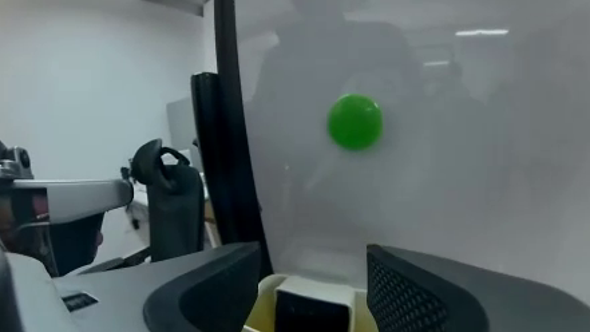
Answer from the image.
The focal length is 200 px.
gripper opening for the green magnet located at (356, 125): 1.1 inches
